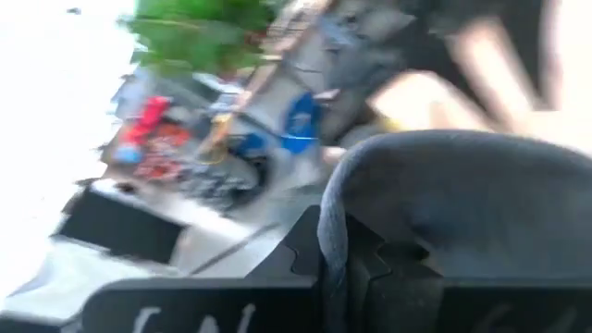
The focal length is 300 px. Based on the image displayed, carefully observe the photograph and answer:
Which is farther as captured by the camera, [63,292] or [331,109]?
[63,292]

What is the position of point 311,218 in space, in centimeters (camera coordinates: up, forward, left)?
(-1.5, 9.2, -0.4)

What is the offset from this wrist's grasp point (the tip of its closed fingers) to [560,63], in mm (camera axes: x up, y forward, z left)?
(137, 219, -280)

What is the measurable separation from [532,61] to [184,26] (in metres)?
0.355

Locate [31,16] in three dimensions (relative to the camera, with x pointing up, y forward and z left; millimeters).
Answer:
(1354, 2625, 2355)

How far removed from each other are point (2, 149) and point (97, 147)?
2.704 ft

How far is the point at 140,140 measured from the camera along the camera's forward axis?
289.8cm

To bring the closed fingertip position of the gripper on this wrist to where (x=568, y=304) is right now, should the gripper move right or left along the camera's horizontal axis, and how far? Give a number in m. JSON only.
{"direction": "right", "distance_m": 0.022}

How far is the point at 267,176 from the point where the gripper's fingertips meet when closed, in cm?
339.8

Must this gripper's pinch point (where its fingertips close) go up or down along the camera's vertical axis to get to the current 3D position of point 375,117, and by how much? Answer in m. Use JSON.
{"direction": "up", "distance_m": 0.105}

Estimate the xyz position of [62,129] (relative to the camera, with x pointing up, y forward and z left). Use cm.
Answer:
(43.0, 322.4, 256.9)

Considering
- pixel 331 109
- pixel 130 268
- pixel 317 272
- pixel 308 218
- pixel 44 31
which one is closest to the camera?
pixel 317 272

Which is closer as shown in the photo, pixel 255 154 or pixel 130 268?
pixel 255 154

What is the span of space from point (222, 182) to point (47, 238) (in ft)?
8.740

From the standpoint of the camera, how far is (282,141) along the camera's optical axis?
3.154 metres

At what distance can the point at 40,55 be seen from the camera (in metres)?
2.778

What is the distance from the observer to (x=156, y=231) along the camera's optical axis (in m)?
4.686

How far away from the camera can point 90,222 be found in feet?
13.992

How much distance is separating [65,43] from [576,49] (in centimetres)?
368.8

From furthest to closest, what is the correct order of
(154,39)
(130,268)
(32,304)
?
(130,268), (32,304), (154,39)

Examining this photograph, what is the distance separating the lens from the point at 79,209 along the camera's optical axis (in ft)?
13.879

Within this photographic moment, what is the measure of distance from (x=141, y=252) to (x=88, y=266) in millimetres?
660

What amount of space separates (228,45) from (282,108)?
3345 millimetres

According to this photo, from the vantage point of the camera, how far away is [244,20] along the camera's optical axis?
37.4cm

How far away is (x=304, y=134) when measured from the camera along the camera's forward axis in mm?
2897

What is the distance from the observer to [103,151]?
347.6 centimetres
